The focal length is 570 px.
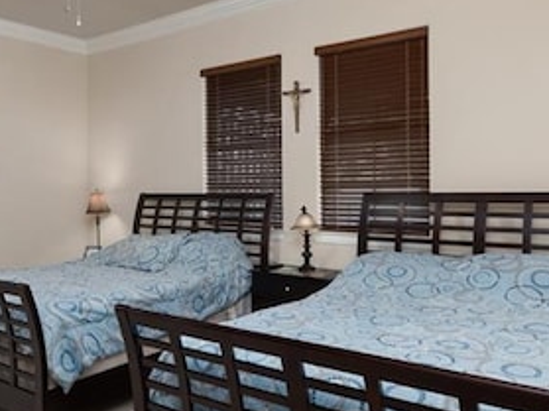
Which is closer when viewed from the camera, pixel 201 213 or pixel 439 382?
pixel 439 382

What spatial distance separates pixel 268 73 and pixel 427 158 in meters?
1.57

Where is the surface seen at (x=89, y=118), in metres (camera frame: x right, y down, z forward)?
(-2.07, -0.97, 6.14)

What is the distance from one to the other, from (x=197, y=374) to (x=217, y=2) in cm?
380

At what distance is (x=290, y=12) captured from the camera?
15.4 ft

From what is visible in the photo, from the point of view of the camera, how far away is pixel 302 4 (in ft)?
15.2

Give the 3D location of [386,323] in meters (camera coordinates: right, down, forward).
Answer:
(0.51, 0.54, 2.72)

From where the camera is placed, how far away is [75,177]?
6.05 meters

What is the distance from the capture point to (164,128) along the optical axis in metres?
5.53

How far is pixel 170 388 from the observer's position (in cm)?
224

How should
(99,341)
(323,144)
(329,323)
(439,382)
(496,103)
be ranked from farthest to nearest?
(323,144)
(496,103)
(99,341)
(329,323)
(439,382)

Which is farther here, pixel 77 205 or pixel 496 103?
pixel 77 205

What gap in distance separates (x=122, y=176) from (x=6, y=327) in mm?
3019

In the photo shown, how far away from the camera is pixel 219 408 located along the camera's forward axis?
6.91 ft

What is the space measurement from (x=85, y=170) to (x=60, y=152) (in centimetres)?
38

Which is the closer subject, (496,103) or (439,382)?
(439,382)

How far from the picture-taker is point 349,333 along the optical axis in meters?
2.53

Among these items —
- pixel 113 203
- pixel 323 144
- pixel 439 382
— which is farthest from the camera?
pixel 113 203

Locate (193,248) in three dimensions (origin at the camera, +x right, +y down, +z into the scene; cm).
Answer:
(-66, 34, 449)

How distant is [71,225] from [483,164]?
419 cm

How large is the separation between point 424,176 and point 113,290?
2.29 meters

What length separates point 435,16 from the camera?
13.2ft

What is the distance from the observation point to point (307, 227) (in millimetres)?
4333
